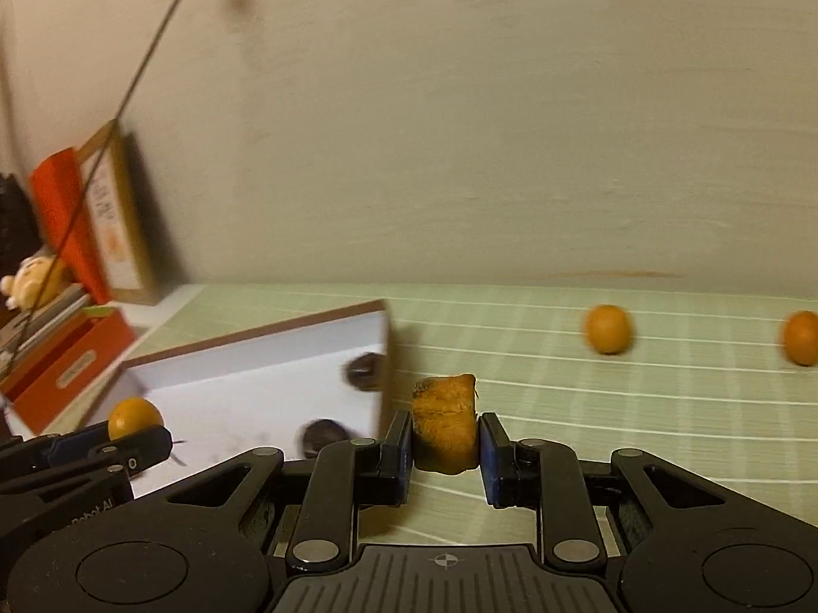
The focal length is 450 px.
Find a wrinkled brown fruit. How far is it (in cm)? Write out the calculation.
Pixel: (445, 421)
Opposite edges: (441, 377), (450, 474)
Span in the image = sqrt((450 - 441)**2 + (474 - 377)**2) = 97 px
Actual span ~ 2.7 cm
Depth = focal length * actual span / span in the image = 450 * 2.7 / 97 = 12.5 cm
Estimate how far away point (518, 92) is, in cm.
36.8
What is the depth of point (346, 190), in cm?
50.2
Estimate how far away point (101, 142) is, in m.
0.59
